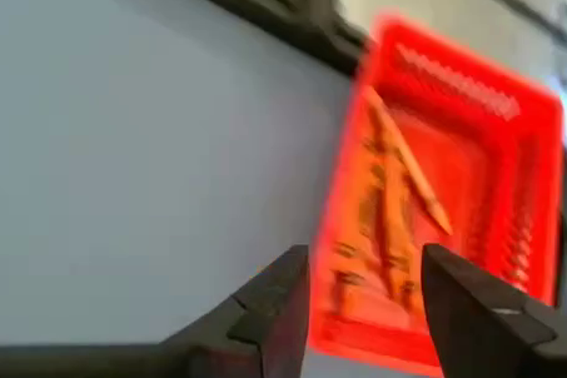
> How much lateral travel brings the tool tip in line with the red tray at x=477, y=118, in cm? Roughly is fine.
right 8
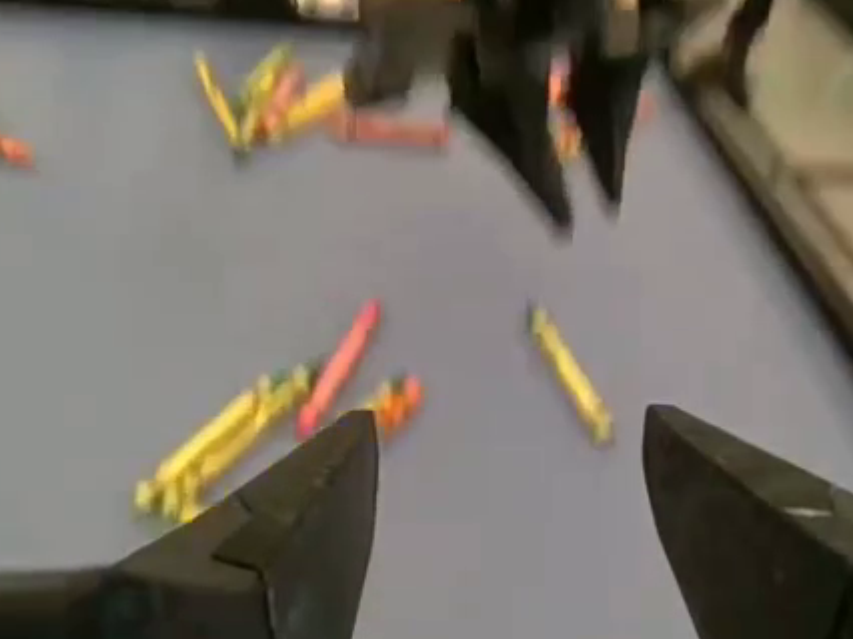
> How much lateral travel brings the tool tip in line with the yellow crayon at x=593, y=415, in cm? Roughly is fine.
right 6
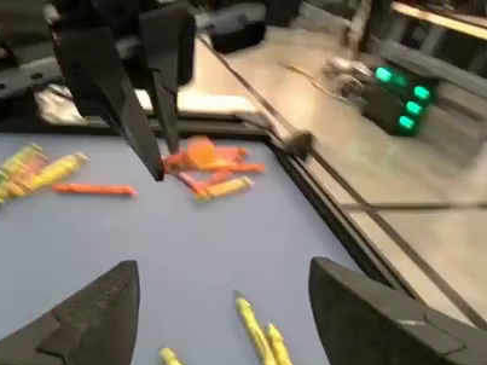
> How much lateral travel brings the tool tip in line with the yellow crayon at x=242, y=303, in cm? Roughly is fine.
right 4
